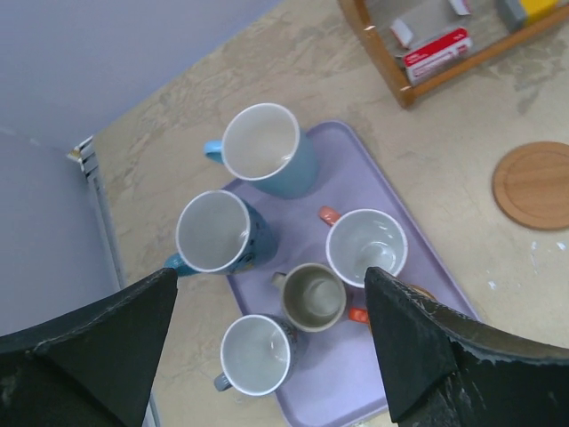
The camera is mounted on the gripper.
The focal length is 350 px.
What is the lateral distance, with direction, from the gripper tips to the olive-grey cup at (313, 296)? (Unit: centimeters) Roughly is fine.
4 right
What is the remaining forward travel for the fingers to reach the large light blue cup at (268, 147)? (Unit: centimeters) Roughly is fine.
24
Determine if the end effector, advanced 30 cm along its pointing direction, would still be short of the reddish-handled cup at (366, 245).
No.
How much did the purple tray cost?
I can't tell its price from the photo.
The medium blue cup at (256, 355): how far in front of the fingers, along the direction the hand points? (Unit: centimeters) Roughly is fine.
5
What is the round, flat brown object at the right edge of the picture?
A round coaster or small board
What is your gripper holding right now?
Nothing that I can see
